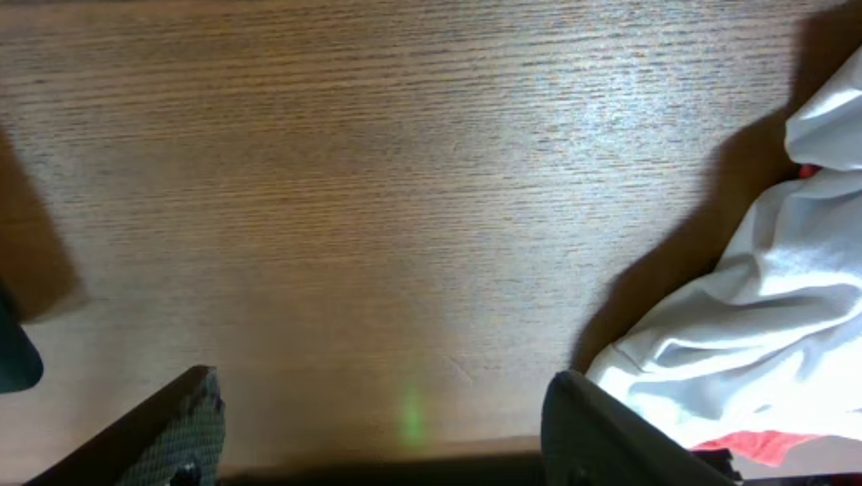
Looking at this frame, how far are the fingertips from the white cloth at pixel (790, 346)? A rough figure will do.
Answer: 7 inches
